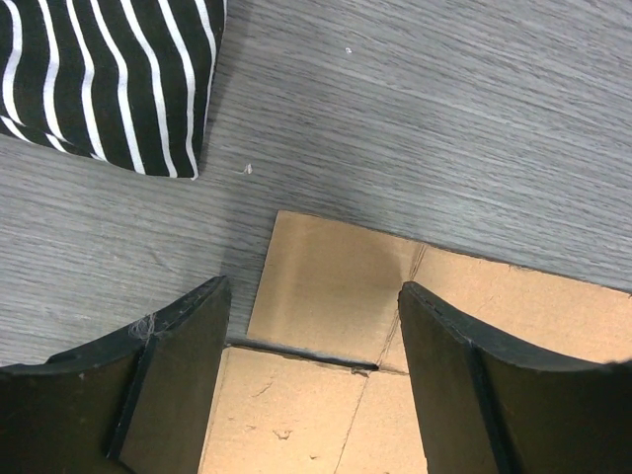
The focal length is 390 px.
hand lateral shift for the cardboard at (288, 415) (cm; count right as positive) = -1.0
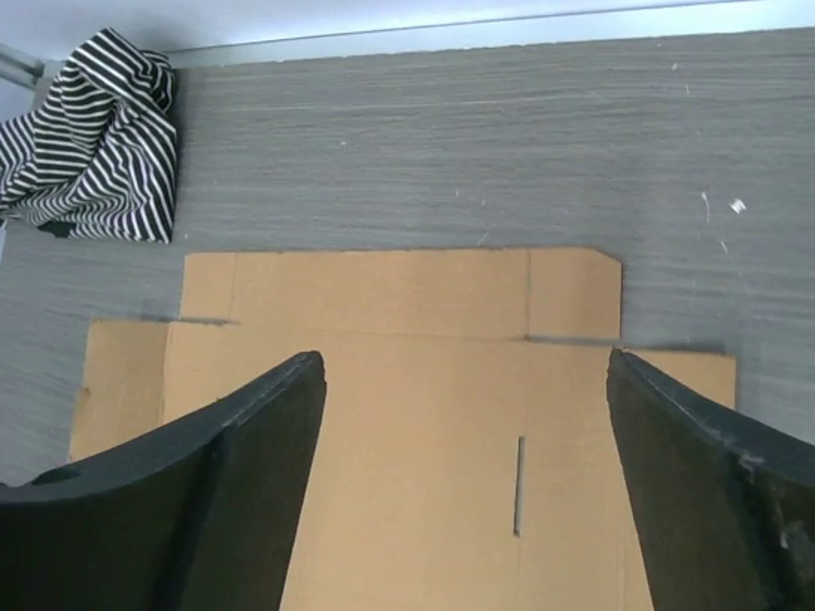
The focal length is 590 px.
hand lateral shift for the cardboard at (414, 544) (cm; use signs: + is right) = -3.3
